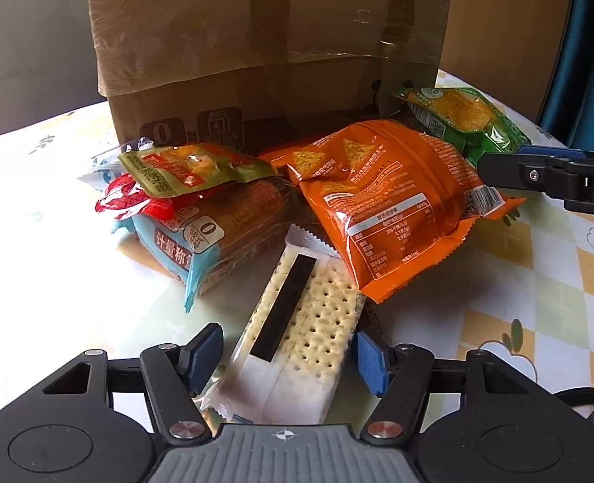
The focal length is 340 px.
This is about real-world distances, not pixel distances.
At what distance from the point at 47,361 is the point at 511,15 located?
0.871 m

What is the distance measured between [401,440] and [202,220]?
0.133 meters

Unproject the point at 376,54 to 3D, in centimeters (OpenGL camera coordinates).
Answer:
(6.5, 15.3, -24.0)

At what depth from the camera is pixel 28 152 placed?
0.997 feet

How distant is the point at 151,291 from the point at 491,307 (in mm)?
204

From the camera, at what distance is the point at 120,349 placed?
15.1 cm

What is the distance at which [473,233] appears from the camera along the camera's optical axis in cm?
22.4

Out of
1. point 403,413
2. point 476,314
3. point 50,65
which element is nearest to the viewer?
point 403,413

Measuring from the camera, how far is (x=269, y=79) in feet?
0.746

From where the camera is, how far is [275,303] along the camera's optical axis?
141 millimetres

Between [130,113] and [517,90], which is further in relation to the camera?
[517,90]

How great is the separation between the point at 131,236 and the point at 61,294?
64 mm

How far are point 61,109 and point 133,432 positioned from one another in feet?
4.391

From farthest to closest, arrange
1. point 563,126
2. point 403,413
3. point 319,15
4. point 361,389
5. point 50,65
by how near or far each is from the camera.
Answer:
point 50,65 > point 563,126 > point 319,15 > point 361,389 > point 403,413

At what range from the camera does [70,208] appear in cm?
23.0

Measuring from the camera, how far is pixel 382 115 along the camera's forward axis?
11.30 inches

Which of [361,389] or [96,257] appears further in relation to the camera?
[96,257]

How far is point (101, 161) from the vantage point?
18.6cm

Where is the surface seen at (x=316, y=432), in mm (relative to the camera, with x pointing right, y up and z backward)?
(4, -38, -59)

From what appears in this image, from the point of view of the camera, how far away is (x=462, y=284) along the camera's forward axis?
191 millimetres

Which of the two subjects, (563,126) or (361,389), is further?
(563,126)

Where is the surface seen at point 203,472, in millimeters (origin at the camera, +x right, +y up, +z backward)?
(-16, -40, -46)

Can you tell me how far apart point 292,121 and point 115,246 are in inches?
6.53
